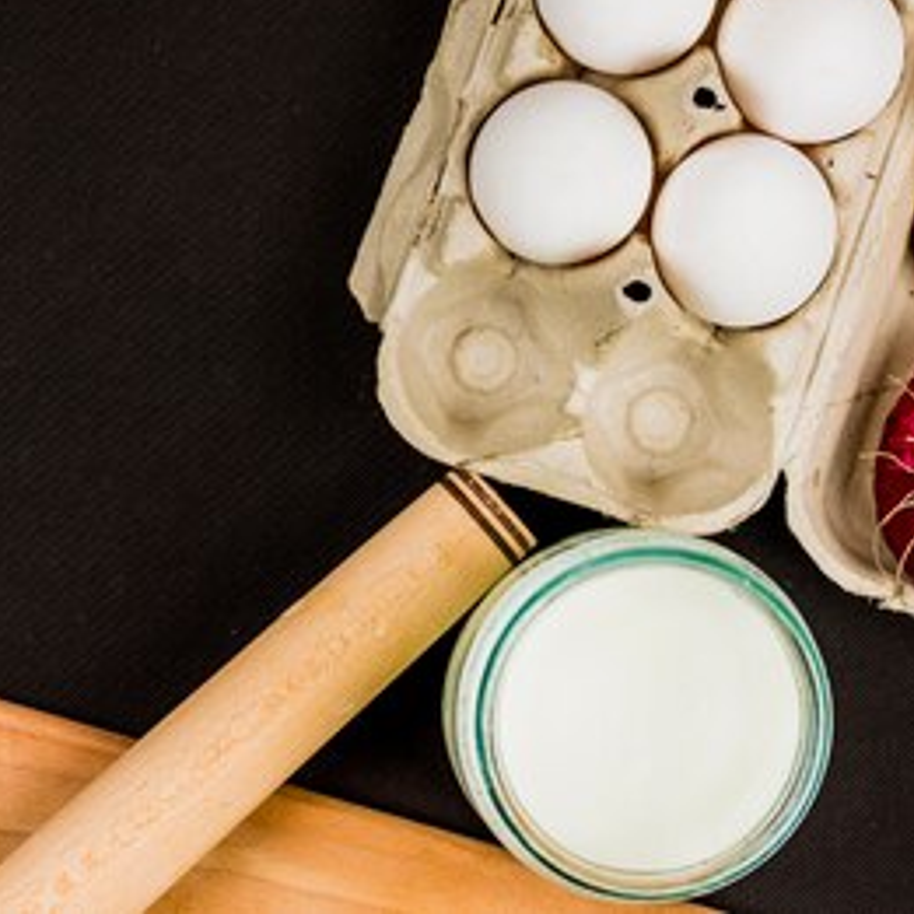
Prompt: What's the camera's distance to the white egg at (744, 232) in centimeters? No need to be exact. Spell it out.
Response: seventy-nine centimetres

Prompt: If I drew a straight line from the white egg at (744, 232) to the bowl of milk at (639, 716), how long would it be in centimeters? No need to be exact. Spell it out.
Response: twelve centimetres

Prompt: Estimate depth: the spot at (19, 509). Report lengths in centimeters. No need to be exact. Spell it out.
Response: eighty-seven centimetres

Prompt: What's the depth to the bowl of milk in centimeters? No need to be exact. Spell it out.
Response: eighty-one centimetres

